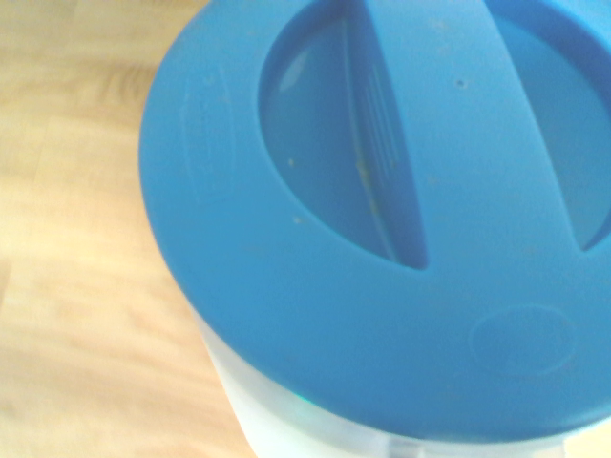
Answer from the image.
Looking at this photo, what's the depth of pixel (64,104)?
Pixel (64,104) sits about 16.5 inches away.

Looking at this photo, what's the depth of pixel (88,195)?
Pixel (88,195) sits about 16.0 inches away.

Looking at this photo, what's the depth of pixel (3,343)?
Pixel (3,343) sits about 15.4 inches away.

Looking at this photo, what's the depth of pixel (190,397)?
Pixel (190,397) sits about 15.1 inches away.

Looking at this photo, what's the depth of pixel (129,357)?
Pixel (129,357) sits about 15.3 inches away.

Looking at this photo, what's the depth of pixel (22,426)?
Pixel (22,426) sits about 15.0 inches away.

